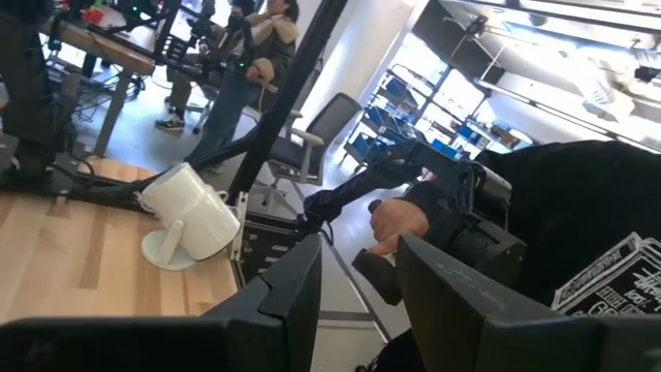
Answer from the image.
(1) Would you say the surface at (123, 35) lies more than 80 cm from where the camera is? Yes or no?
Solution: yes
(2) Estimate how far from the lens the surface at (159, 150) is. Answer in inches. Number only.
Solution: 100.9
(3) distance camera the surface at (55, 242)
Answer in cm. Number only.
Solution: 52.2
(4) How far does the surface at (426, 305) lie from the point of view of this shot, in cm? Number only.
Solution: 8.3
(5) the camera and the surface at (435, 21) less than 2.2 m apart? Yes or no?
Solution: no
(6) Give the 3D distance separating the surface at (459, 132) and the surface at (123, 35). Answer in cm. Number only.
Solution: 485.8
